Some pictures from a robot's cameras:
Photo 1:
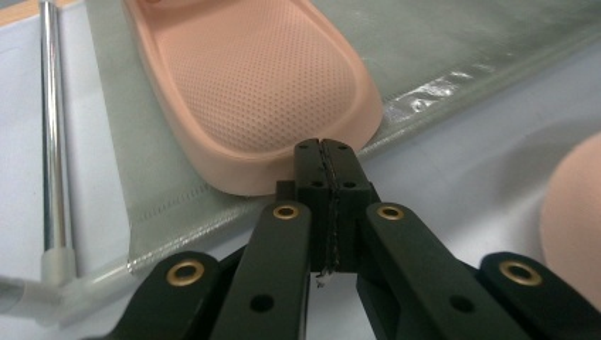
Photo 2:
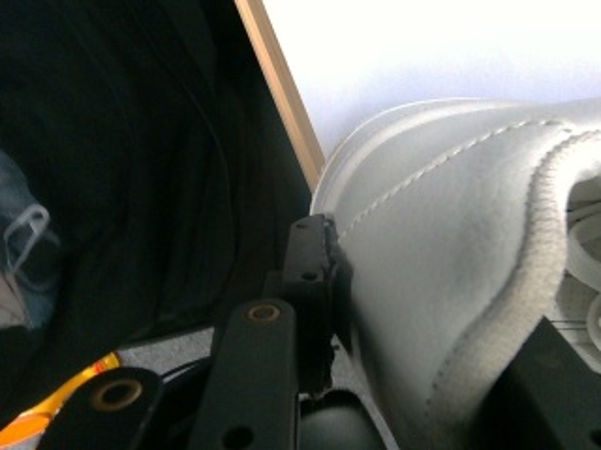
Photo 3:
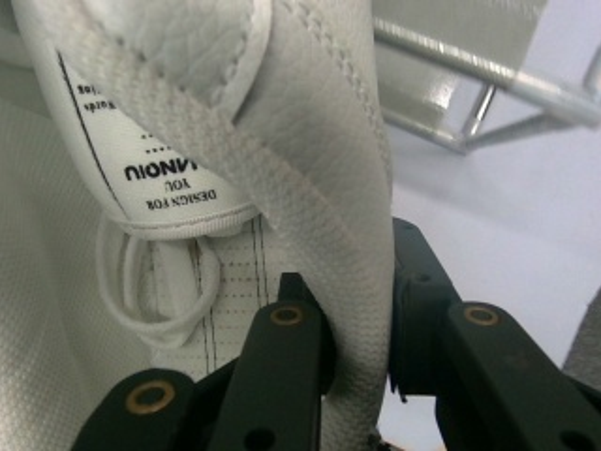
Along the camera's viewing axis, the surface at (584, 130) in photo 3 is 31 centimetres out.
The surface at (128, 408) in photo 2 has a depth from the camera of 6 centimetres.
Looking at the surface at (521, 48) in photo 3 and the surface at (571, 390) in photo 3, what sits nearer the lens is the surface at (571, 390) in photo 3.
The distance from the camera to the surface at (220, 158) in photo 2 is 24 centimetres.
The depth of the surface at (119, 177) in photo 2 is 22 centimetres.
